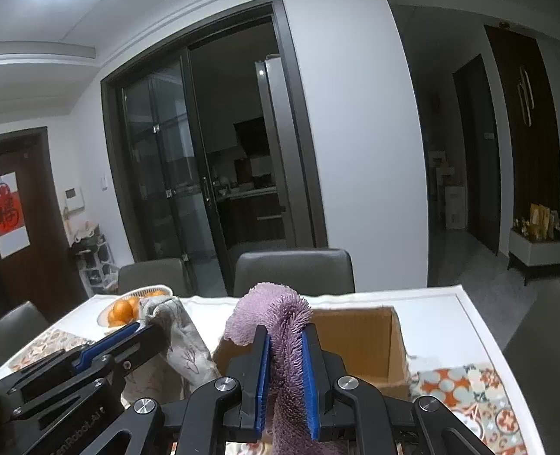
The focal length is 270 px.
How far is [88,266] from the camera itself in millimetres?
1866

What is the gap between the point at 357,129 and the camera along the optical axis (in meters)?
1.29

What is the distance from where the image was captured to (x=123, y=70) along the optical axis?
1518mm

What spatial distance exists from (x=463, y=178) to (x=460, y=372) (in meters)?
3.42

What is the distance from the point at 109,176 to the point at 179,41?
3.801 ft

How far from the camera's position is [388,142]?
4.140ft

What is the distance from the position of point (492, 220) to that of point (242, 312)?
3.07m

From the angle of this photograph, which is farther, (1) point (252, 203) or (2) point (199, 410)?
(1) point (252, 203)

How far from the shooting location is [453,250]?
8.019ft

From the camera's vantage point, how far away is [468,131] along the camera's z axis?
250.7cm

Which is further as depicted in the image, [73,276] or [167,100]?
[73,276]

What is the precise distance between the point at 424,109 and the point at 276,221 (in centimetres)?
260.3

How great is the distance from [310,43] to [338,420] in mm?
1581

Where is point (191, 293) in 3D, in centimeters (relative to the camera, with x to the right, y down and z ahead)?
(-31.4, 22.7, 88.2)

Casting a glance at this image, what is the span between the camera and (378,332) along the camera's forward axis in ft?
1.12

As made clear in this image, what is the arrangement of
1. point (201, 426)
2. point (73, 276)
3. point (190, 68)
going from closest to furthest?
point (201, 426) < point (190, 68) < point (73, 276)

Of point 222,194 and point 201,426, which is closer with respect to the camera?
point 201,426

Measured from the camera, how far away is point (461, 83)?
7.523ft

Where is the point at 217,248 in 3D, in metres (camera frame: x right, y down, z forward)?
(-0.435, 0.142, 1.812)

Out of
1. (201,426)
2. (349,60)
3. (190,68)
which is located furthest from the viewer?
(190,68)

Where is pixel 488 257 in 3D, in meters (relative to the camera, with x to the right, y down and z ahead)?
(2.112, 0.233, 2.103)

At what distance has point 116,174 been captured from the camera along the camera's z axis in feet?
5.89

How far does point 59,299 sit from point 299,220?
207.5 centimetres
